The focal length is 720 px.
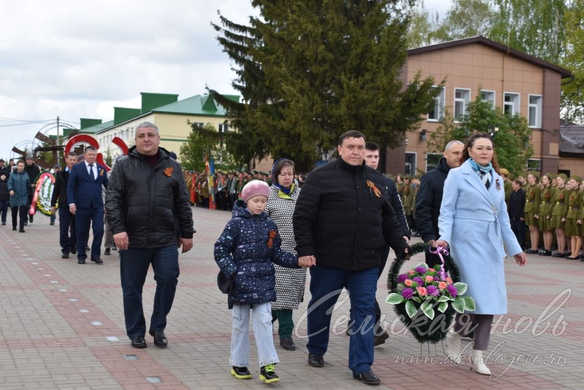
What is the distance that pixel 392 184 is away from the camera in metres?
7.02

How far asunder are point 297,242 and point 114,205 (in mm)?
1830

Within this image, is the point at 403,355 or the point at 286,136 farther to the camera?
the point at 286,136

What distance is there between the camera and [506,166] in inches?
1086

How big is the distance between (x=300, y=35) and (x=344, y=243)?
73.8 ft

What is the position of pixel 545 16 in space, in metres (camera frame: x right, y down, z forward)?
(17.24, -12.12, 49.06)

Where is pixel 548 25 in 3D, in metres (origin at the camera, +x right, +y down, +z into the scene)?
(17.52, -11.57, 49.38)

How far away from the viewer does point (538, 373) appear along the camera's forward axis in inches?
241

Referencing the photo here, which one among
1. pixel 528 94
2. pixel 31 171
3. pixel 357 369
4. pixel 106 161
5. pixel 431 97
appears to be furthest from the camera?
pixel 106 161

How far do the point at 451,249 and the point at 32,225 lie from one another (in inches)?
746

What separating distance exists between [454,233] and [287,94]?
2116 cm

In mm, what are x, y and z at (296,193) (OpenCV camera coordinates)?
(46, -15, 7211)

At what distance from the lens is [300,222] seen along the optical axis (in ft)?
19.2

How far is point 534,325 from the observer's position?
327 inches

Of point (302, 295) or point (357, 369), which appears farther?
point (302, 295)

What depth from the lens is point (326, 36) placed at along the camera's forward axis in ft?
91.5

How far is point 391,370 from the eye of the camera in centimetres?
616

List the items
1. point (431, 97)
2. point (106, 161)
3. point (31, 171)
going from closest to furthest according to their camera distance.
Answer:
point (31, 171), point (431, 97), point (106, 161)

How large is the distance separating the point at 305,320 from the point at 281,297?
4.71 ft

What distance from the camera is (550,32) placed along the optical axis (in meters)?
49.7

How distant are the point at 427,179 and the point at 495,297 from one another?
60.6 inches

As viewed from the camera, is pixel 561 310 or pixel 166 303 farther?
pixel 561 310

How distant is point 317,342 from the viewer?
616 cm
